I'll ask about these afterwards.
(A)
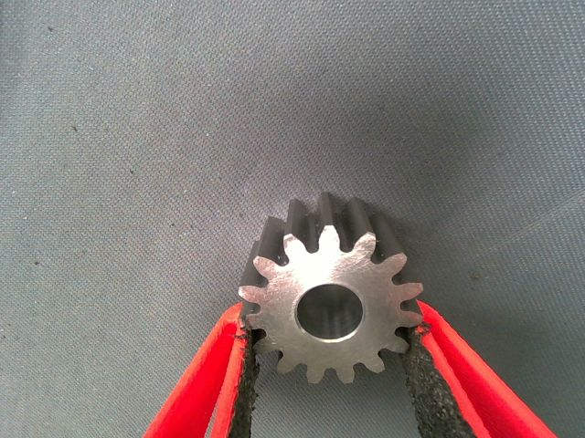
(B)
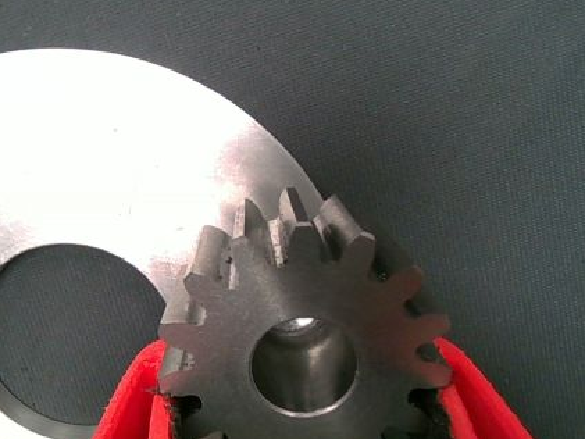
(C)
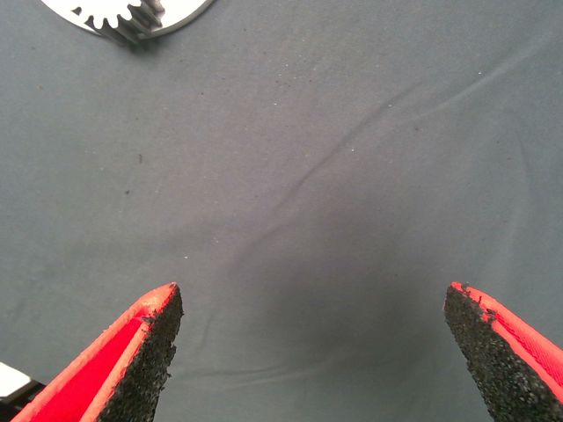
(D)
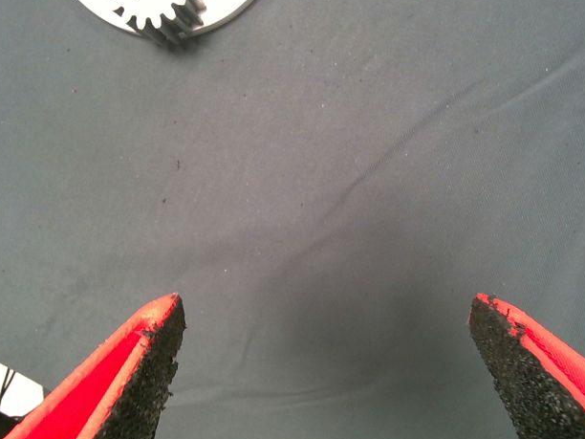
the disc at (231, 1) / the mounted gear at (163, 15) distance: 38mm
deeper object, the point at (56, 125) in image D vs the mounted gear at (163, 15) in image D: the point at (56, 125) in image D
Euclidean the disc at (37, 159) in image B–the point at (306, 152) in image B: 61mm
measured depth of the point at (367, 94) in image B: 126mm
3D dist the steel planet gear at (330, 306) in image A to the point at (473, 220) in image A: 46mm
